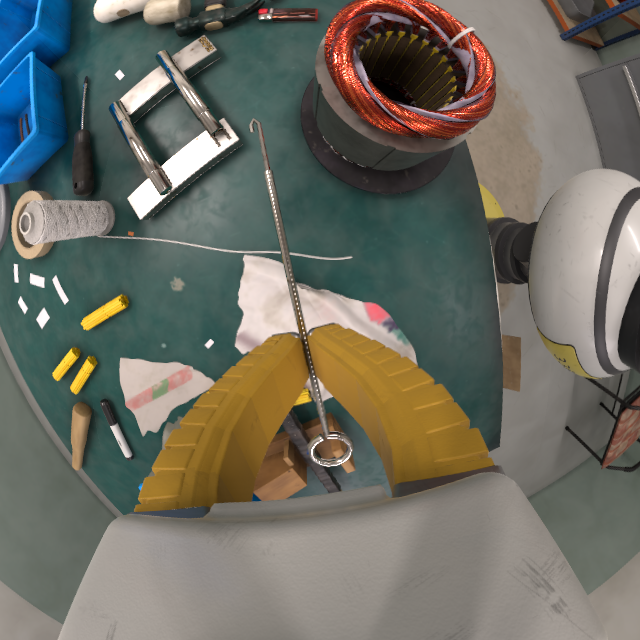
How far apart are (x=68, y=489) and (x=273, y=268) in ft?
7.750

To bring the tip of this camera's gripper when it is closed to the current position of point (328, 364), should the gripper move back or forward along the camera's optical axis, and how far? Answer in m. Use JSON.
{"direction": "back", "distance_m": 0.033}

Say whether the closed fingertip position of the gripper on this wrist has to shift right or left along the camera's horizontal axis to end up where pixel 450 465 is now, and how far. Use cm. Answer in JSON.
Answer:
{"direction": "right", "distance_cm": 3.6}

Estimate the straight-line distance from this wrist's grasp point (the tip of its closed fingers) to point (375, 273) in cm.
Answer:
23.8

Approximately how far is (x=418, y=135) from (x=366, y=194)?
0.166 meters

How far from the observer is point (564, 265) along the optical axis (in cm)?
27.5

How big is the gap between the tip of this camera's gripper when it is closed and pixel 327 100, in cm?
19.6

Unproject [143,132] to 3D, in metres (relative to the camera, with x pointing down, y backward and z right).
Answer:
(-0.256, -0.298, -0.241)

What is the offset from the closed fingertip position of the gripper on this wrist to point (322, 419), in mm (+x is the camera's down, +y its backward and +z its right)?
(43, -8, 8)

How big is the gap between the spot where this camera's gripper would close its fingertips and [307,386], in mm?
257

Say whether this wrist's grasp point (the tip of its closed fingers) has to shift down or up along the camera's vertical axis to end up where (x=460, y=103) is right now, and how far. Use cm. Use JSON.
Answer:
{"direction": "up", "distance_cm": 18.5}

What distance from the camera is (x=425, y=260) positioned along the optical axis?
37.5 centimetres

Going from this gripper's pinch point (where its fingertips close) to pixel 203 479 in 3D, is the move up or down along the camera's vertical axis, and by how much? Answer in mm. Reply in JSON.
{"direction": "down", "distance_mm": 24}

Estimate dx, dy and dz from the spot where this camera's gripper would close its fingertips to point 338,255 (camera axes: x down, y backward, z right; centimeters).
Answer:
(-10.0, -20.1, 3.0)

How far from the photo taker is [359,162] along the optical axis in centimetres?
28.1

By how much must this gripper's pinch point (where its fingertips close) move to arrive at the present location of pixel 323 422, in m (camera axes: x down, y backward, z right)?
(0.045, -0.009, 0.009)

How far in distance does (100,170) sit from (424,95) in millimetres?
435

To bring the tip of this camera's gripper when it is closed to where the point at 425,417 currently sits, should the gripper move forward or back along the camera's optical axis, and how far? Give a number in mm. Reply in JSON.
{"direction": "back", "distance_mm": 93}

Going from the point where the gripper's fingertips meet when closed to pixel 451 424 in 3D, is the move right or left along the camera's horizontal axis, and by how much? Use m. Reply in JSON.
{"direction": "right", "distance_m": 0.041}

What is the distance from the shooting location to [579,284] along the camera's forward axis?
0.260 meters
